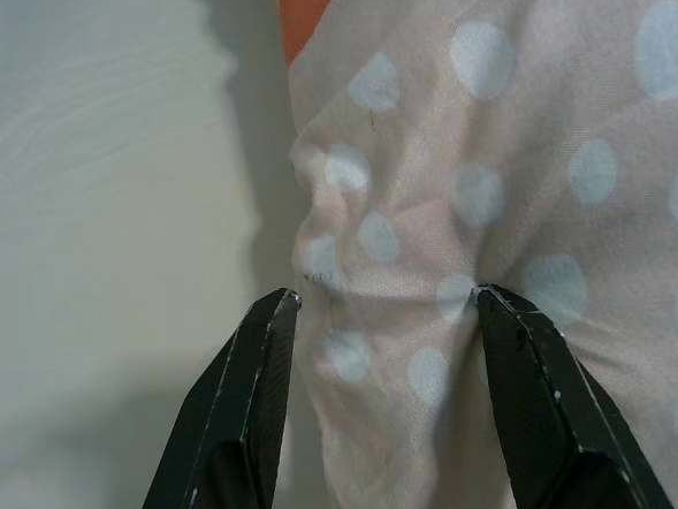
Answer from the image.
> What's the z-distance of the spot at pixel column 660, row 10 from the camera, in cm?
8cm.
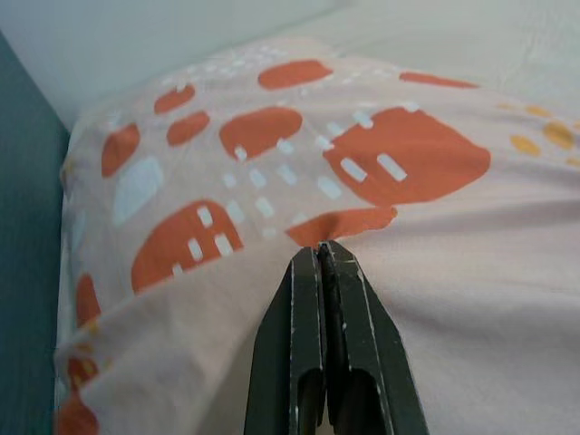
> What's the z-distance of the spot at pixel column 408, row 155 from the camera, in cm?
17cm.
